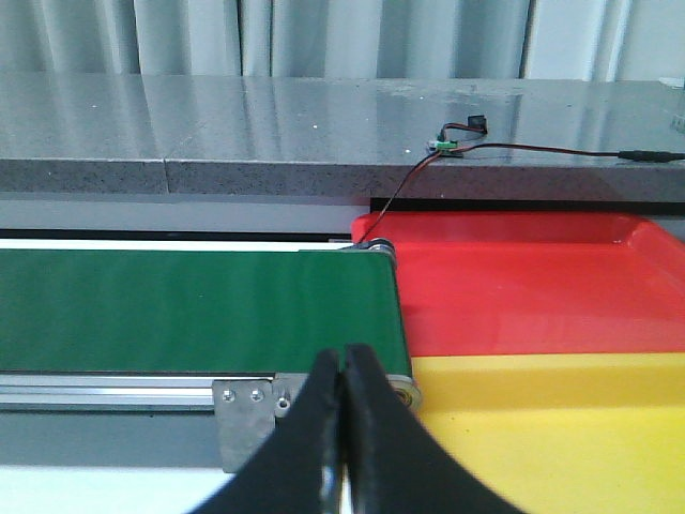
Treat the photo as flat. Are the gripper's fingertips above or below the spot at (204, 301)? Below
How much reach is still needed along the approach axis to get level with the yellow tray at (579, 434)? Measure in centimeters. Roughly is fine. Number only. 18
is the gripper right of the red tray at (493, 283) No
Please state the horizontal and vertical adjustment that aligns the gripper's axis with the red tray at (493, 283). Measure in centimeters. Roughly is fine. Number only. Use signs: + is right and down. (15, 15)
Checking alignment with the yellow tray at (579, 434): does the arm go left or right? right
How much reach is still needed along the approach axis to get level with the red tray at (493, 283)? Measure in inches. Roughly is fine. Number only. 15
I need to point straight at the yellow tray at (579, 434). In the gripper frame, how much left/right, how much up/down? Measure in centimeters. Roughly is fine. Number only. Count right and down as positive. (15, 16)
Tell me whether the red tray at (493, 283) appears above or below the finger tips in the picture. Above
